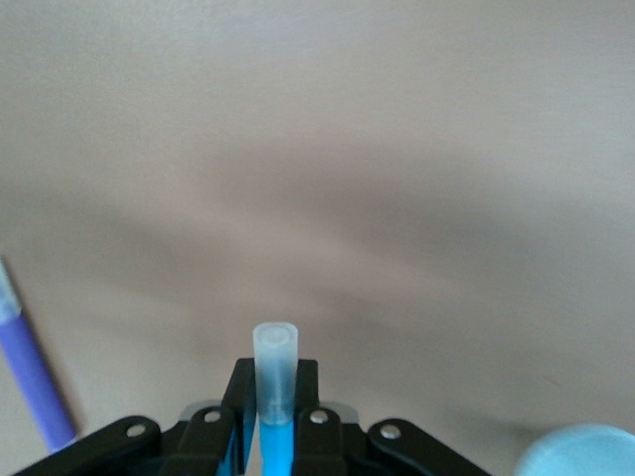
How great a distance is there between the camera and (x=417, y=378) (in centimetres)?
24.8

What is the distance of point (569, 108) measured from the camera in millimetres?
196

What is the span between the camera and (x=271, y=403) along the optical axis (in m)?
0.151

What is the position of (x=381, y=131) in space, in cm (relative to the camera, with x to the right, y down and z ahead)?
(3.0, -5.0, 20.0)

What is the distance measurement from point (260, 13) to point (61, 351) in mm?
216

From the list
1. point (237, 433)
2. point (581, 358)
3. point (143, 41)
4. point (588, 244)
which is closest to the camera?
point (237, 433)

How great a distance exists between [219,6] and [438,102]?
10.6 centimetres

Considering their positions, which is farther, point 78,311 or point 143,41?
point 78,311

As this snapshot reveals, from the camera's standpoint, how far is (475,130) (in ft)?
0.655

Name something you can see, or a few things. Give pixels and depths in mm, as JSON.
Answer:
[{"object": "blue marker", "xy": [274, 363], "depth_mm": 147}]

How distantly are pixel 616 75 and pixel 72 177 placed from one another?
0.260 m

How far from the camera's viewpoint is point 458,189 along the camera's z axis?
21.0cm

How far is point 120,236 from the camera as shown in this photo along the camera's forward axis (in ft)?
0.723

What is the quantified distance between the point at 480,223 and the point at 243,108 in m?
0.129

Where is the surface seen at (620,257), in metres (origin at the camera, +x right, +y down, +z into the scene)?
(0.155, 0.010, 0.221)

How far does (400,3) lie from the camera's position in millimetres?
182

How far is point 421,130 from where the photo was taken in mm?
200

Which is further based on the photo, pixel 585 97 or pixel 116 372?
pixel 116 372
